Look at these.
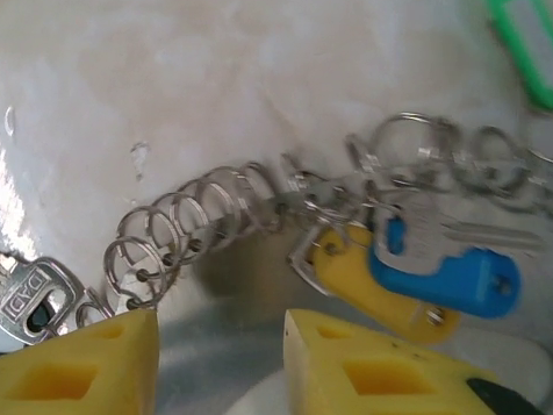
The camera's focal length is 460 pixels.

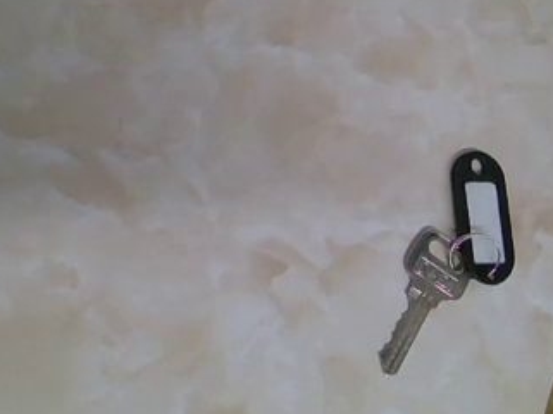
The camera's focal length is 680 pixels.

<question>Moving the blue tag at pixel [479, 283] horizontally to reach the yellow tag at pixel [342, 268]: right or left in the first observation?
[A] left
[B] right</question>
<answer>[A] left</answer>
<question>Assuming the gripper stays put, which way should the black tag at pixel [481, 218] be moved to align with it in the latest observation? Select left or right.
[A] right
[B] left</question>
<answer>[B] left</answer>
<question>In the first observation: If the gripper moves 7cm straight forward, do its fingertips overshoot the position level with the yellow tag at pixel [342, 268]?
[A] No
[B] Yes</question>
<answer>[B] Yes</answer>
